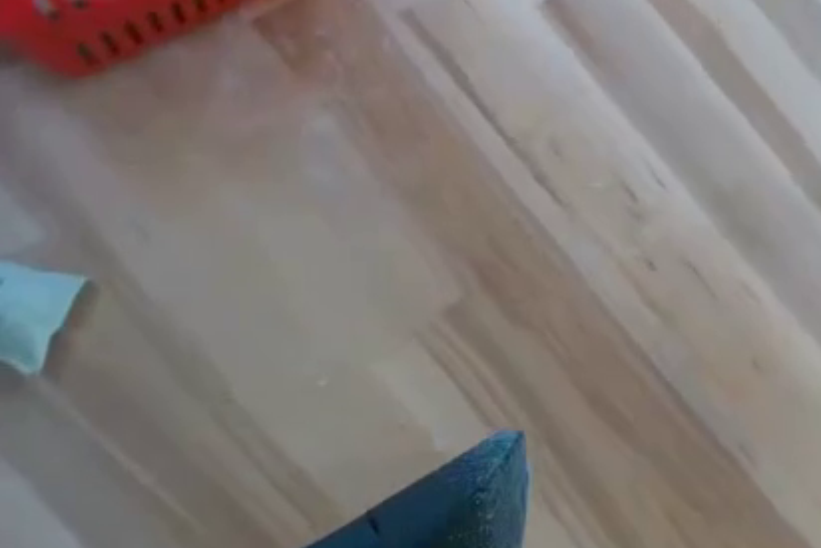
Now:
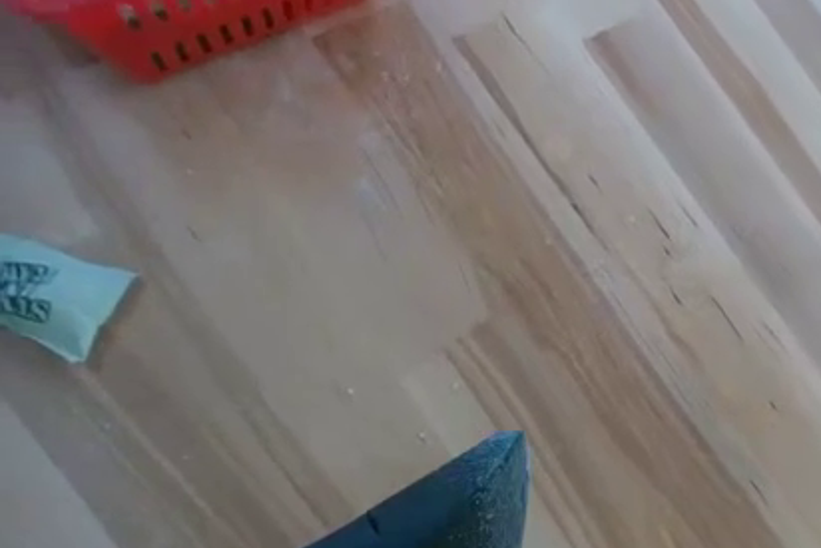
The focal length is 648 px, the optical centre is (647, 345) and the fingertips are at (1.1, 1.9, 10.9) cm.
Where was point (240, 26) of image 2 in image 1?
[170, 12]
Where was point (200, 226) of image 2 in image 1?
[150, 224]
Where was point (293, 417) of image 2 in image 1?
[266, 414]
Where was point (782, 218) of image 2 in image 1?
[754, 174]
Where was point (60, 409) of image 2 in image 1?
[21, 421]
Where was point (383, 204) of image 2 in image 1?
[339, 189]
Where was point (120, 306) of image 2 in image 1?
[73, 312]
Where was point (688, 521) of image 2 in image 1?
[676, 487]
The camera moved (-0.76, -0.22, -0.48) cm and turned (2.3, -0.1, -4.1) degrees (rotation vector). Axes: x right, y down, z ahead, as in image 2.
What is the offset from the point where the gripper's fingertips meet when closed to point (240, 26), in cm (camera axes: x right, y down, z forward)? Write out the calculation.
In image 1: (170, 12)
Lens distortion: small
Corrected for the turn = (170, 12) rotated by (-2.3, 0.1, 4.1) degrees = (205, 12)
Disparity in x = 205 − 240 = -35 px
Pixels from centre = 205 − 647 = -442 px
Depth = (focal length × move right − pixels from centre × move ahead) / disparity = (648 × (-0.76) − (-442) × (-0.48)) / (-35) = (-492.48 − 212.16) / (-35) = -704.64 / (-35) = 20.1 cm
Right of the camera ≈ -12.9 cm
Down from the camera ≈ -10.0 cm
From the fingertips = (right, down, depth) − fingertips = (-12.9, -10.0, 20.1) − (1.1, 1.9, 10.9) = (-14.0, -11.9, 9.2) cm
Between the fingers? no
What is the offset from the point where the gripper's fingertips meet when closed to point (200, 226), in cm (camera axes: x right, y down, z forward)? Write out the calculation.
In image 1: (150, 224)
Lens distortion: small
Corrected for the turn = (150, 224) rotated by (-2.3, 0.1, 4.1) degrees = (165, 216)
Disparity in x = 165 − 200 = -35 px
Pixels from centre = 165 − 647 = -482 px
Depth = (focal length × move right − pixels from centre × move ahead) / disparity = (648 × (-0.76) − (-482) × (-0.48)) / (-35) = (-492.48 − 231.36) / (-35) = -723.84 / (-35) = 20.7 cm
Right of the camera ≈ -14.5 cm
Down from the camera ≈ -3.9 cm
From the fingertips = (right, down, depth) − fingertips = (-14.5, -3.9, 20.7) − (1.1, 1.9, 10.9) = (-15.6, -5.8, 9.8) cm
Between the fingers? no
